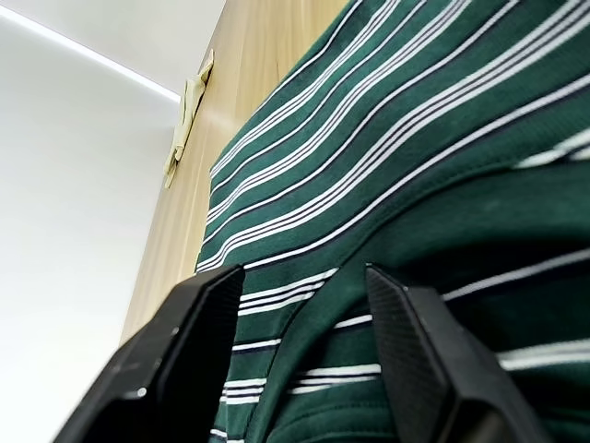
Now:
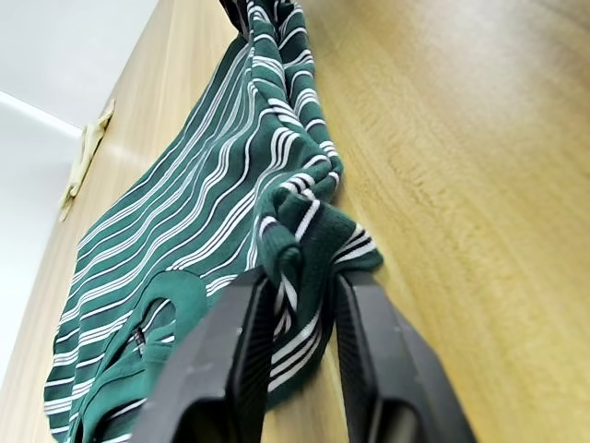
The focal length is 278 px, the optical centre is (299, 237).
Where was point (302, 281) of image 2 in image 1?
moved
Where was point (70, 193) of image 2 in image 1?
[175, 157]
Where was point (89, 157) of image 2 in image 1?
[191, 117]
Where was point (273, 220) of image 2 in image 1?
moved
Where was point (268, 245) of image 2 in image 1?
moved
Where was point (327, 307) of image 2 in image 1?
moved
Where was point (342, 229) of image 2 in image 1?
moved
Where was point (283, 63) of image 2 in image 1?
out of view
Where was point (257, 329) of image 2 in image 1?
on the gripper
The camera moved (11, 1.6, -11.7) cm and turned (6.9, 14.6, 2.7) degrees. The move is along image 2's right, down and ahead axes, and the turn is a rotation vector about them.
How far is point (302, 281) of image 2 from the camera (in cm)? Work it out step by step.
Match in image 1: it moved, so can't triangulate
Estimated depth ≈ 8.7 cm
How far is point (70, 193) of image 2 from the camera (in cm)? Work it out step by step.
Match in image 1: (175, 157)
Lens distortion: small
With the camera's turn undone = (175, 157) rotated by (-6.9, -14.6, -2.7) degrees = (79, 191)
Shift in x = 79 - 70 = 9 px, too small to triangulate
Estimated depth ≈ 69.6 cm
